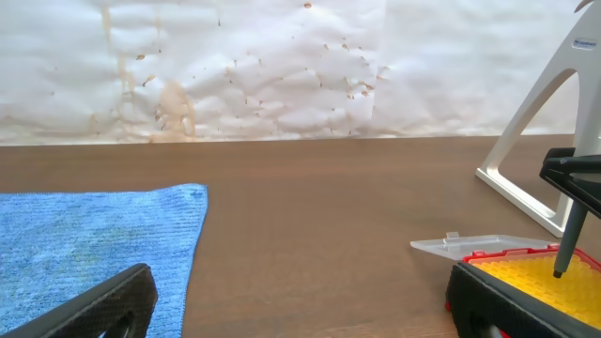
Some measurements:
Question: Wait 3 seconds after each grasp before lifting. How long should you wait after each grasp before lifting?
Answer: I should wait 3 seconds before lifting.

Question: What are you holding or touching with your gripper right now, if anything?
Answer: Nothing that can be seen.

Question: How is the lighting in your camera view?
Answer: The scene is evenly and brightly lit, with no harsh shadows.

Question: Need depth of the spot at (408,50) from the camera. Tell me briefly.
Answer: Its depth is about 58.8cm.

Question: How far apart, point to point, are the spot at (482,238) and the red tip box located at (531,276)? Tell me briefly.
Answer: Somewhere around 12.2cm.

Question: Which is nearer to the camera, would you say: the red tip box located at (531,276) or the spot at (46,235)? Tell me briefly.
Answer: The red tip box located at (531,276), by the look of it.

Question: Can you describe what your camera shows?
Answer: A brown tabletop holds a blue cloth on the left and, on the right, a red and yellow box with a clear lid near a white stand with a black part, with stained white paper covering the wall behind.

